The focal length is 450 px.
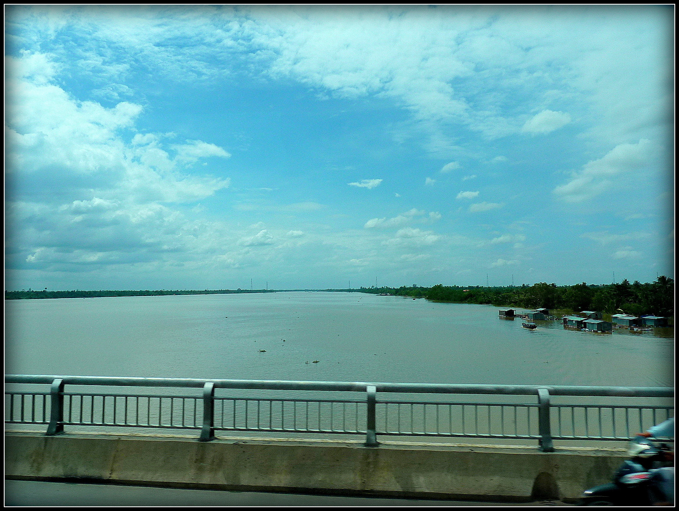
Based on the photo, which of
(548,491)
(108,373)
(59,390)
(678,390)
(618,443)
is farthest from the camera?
(108,373)

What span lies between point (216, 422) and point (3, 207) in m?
17.2

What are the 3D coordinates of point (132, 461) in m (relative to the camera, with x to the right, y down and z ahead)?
(-2.88, 2.86, 6.31)

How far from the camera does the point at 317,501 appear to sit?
5797 mm

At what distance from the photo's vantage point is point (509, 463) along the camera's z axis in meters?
5.91

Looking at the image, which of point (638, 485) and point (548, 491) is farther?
point (548, 491)

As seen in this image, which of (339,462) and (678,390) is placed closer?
(678,390)

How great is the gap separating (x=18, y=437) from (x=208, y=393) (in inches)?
110

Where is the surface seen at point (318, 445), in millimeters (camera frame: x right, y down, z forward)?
(-281, 2596, 6199)

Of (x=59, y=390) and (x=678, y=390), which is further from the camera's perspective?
(x=59, y=390)

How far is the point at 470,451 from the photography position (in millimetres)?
6020

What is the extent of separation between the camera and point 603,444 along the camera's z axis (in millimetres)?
15602

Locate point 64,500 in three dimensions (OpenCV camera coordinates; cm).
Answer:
(-350, 312, 577)

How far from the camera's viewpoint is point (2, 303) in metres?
4.75

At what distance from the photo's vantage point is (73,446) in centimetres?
648

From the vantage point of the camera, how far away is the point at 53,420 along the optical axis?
6832mm

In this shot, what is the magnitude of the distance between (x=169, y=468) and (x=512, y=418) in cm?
1933

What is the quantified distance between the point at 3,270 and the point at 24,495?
3095mm

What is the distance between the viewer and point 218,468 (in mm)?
6168

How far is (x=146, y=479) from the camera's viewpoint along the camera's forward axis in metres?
6.20

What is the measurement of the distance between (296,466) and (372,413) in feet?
4.14

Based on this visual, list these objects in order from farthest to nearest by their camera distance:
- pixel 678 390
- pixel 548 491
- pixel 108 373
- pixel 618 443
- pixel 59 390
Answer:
pixel 108 373 > pixel 618 443 > pixel 59 390 > pixel 548 491 > pixel 678 390

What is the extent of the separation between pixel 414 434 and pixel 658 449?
2929 millimetres
